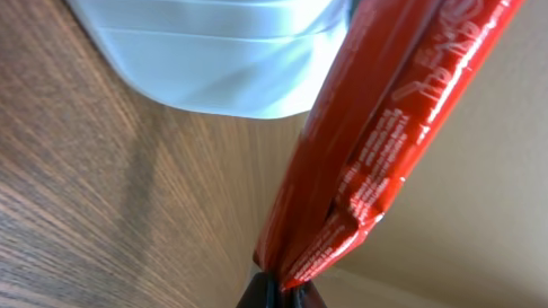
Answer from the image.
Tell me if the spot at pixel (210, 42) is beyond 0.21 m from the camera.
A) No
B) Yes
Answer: A) No
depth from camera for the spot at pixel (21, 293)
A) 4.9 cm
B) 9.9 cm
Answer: B) 9.9 cm
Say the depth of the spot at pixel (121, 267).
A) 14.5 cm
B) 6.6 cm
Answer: A) 14.5 cm
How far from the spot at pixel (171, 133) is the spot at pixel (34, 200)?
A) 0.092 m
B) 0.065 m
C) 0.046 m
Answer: B) 0.065 m
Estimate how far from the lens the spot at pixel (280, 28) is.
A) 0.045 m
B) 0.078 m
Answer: B) 0.078 m
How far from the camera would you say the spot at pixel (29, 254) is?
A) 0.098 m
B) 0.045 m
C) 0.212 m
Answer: A) 0.098 m
